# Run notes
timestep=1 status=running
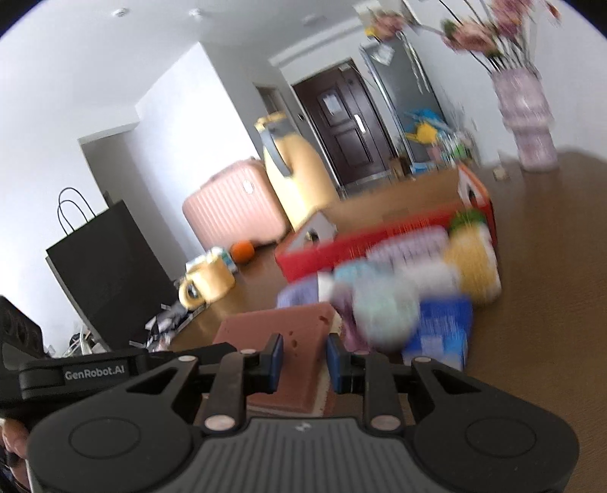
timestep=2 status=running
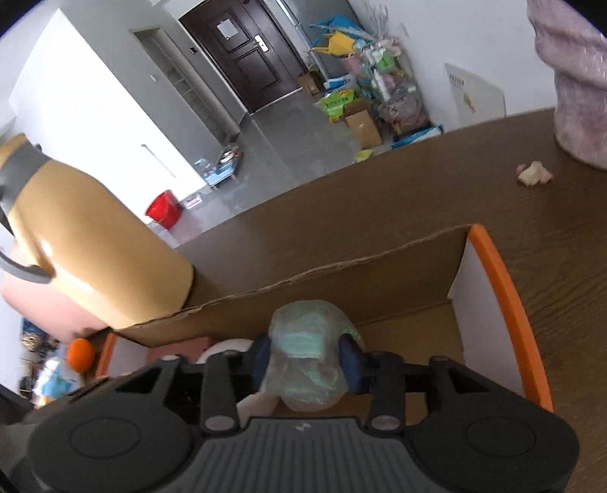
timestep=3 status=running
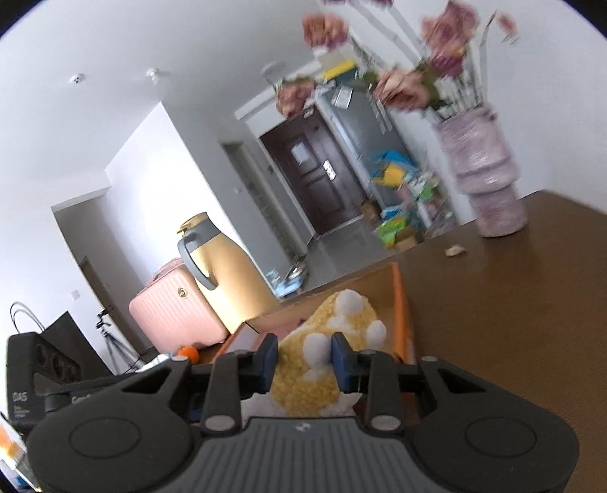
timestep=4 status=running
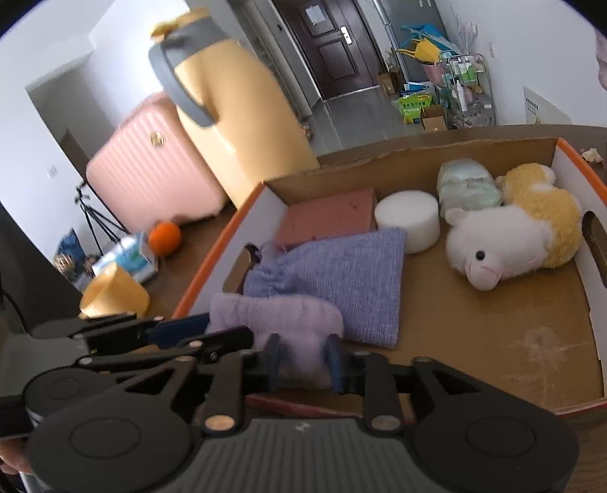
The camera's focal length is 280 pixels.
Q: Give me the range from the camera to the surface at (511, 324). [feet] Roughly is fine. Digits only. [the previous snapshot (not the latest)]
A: 1
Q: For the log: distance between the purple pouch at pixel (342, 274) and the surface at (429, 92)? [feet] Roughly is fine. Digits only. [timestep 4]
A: 8
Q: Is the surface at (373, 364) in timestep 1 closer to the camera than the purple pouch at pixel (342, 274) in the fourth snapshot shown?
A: Yep
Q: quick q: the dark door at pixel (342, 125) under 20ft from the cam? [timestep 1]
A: Yep
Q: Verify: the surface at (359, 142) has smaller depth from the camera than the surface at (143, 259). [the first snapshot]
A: Nope
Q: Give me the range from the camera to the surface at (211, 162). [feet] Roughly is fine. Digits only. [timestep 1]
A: 10
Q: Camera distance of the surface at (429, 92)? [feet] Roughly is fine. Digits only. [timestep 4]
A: 6
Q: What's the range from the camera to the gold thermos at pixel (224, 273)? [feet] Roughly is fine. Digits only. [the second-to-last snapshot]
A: 2
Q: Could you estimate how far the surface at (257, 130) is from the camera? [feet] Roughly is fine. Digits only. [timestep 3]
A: 15
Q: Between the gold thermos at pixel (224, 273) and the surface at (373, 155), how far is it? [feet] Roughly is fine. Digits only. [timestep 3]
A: 9
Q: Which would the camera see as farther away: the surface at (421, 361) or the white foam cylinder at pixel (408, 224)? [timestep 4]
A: white foam cylinder at pixel (408, 224)
